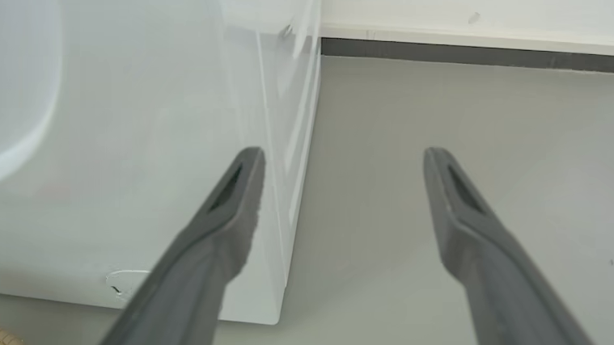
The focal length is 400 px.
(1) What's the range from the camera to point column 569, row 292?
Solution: Approximately 49.3 centimeters.
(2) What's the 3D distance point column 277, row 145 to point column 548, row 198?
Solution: Approximately 47.1 centimeters.
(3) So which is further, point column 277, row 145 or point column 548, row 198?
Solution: Point column 548, row 198.
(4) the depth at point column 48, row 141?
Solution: Approximately 25.4 centimeters.
